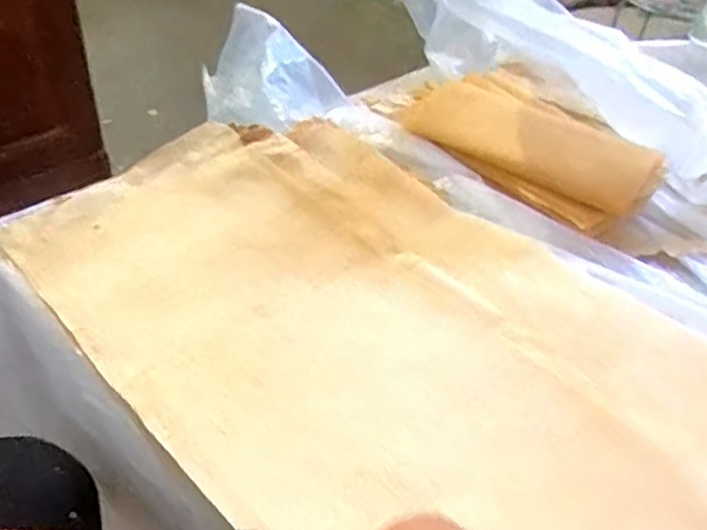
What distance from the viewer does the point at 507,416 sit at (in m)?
0.484

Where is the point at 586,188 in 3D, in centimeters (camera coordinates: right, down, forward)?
(23.4, -7.7, 67.1)

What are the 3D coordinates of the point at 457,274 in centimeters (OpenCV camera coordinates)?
(9.3, 0.9, 59.6)

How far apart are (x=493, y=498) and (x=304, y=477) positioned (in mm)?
124

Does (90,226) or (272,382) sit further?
(90,226)

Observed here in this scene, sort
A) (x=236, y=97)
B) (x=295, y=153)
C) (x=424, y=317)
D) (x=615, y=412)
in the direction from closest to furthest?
(x=615, y=412), (x=424, y=317), (x=295, y=153), (x=236, y=97)

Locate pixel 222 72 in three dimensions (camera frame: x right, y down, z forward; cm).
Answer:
(-18.4, -27.0, 93.7)

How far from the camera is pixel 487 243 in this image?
2.041ft

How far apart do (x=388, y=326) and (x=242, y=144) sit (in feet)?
0.920

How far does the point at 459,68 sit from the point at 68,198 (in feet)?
1.795

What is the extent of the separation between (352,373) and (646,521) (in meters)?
0.224

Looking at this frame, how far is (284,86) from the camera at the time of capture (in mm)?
777

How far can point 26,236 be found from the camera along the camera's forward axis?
0.629m

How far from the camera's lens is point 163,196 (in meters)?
0.660

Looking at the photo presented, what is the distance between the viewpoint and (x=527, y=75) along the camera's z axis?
2.991 ft

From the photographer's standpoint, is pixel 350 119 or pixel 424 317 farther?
pixel 350 119

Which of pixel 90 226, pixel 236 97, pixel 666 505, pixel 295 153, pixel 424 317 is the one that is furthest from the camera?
pixel 236 97

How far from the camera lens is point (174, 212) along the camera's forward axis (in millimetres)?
645

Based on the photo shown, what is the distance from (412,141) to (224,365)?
35.9 centimetres

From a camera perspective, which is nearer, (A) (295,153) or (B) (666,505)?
(B) (666,505)

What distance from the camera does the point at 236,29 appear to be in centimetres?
90.6

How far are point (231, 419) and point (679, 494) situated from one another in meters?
0.308

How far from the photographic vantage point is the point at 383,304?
577 millimetres
